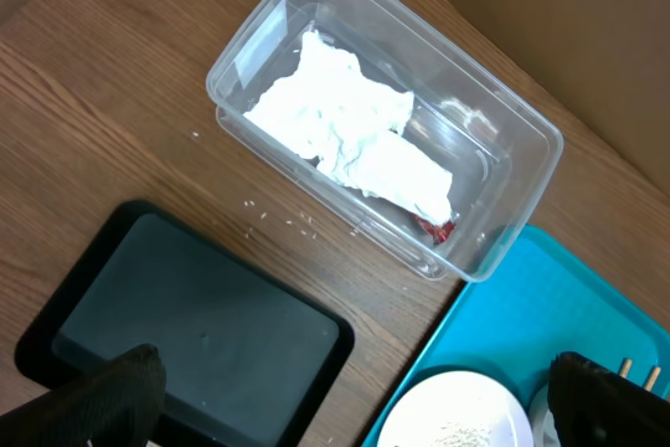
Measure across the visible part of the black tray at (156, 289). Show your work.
Actual size ≈ 28.8 cm
Opposite edges: (66, 277), (309, 422)
Size in the image = √((309 - 66)² + (422 - 277)²) = 283 px
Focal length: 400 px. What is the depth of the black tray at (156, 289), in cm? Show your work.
Depth = focal length × actual size / size in the image = 400 × 28.8 / 283 = 40.7 cm
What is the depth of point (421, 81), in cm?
47.8
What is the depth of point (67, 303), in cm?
39.6
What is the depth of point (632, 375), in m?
0.52
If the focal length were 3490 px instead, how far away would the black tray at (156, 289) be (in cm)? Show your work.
Depth = focal length × actual size / size in the image = 3490 × 28.8 / 283 = 355.2 cm
